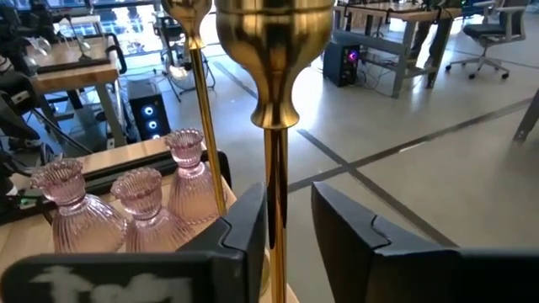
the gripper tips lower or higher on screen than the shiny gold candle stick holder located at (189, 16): lower
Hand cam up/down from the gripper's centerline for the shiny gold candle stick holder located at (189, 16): up
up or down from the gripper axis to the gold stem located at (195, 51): up
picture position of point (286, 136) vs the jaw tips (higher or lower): higher
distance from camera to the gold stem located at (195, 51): 5.4 in
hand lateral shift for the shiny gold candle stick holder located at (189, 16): 1.9 in to the left
